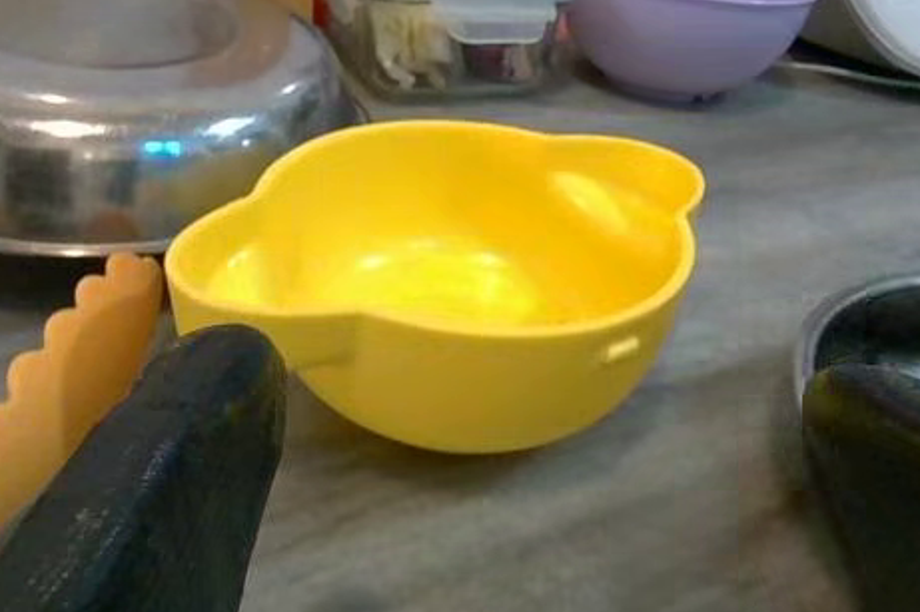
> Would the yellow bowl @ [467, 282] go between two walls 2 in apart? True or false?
false
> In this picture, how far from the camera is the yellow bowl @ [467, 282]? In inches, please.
9.7
